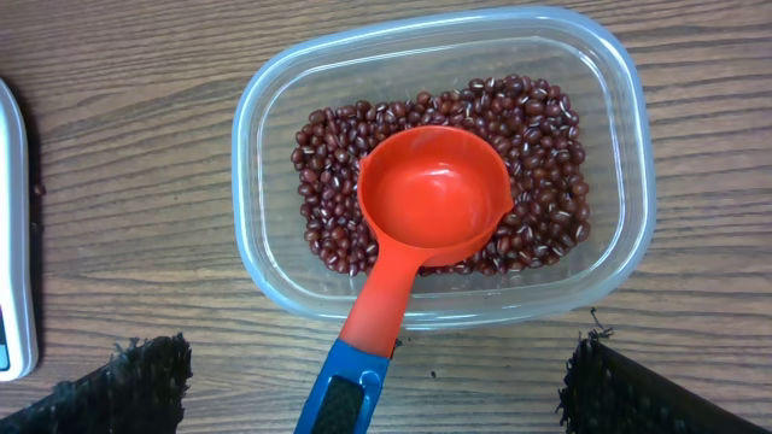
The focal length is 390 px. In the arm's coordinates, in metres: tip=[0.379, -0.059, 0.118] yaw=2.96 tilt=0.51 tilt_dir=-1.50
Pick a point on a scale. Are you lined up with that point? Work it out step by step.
Scale: at (17, 318)
Where the gripper would land: (399, 322)
Error right in the image ≈ -0.244 m
Error up in the image ≈ -0.022 m
Image right, in the arm's axes = (cos(yaw), sin(yaw)) = (cos(2.96), sin(2.96)) = (-0.984, 0.181)
Image up, in the arm's axes = (-sin(yaw), cos(yaw)) = (-0.181, -0.984)
Move = error right × image right + error up × image up = -0.244 × (-0.984, 0.181) + (-0.022) × (-0.181, -0.984) = (0.244, -0.023) m
New position = tip + move = (0.379, -0.059) + (0.244, -0.023) = (0.623, -0.082) m
Length of the move = √(0.244² + (-0.023)²) = 0.245 m
Lined up (within 0.02 m)? 0.245 ≥ 0.02, so no
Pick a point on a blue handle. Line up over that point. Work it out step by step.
Blue handle: at (355, 368)
Where the gripper would land: (399, 322)
Error right in the image ≈ -0.015 m
Error up in the image ≈ -0.015 m
Image right, in the arm's axes = (cos(yaw), sin(yaw)) = (cos(2.96), sin(2.96)) = (-0.984, 0.181)
Image up, in the arm's axes = (-sin(yaw), cos(yaw)) = (-0.181, -0.984)
Move = error right × image right + error up × image up = -0.015 × (-0.984, 0.181) + (-0.015) × (-0.181, -0.984) = (0.017, 0.012) m
New position = tip + move = (0.379, -0.059) + (0.017, 0.012) = (0.396, -0.047) m
Length of the move = √(0.017² + 0.012²) = 0.021 m
Already lined up (within 0.02 m)? 0.021 ≥ 0.02, so no
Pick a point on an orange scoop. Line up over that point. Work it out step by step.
Orange scoop: at (436, 198)
Where the gripper would land: (399, 322)
Error right in the image ≈ 0.012 m
Error up in the image ≈ 0.049 m
Image right, in the arm's axes = (cos(yaw), sin(yaw)) = (cos(2.96), sin(2.96)) = (-0.984, 0.181)
Image up, in the arm's axes = (-sin(yaw), cos(yaw)) = (-0.181, -0.984)
Move = error right × image right + error up × image up = 0.012 × (-0.984, 0.181) + 0.049 × (-0.181, -0.984) = (-0.021, -0.046) m
New position = tip + move = (0.379, -0.059) + (-0.021, -0.046) = (0.358, -0.105) m
Length of the move = √((-0.021)² + (-0.046)²) = 0.051 m
Already lined up (within 0.02 m)? 0.051 ≥ 0.02, so no
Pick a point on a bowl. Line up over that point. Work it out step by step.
Bowl: at (379, 62)
Where the gripper would land: (399, 322)
Error right in the image ≈ -0.011 m
Error up in the image ≈ 0.103 m
Image right, in the arm's axes = (cos(yaw), sin(yaw)) = (cos(2.96), sin(2.96)) = (-0.984, 0.181)
Image up, in the arm's axes = (-sin(yaw), cos(yaw)) = (-0.181, -0.984)
Move = error right × image right + error up × image up = -0.011 × (-0.984, 0.181) + 0.103 × (-0.181, -0.984) = (-0.008, -0.103) m
New position = tip + move = (0.379, -0.059) + (-0.008, -0.103) = (0.371, -0.162) m
Length of the move = √((-0.008)² + (-0.103)²) = 0.103 m
Already lined up (within 0.02 m)? 0.103 ≥ 0.02, so no
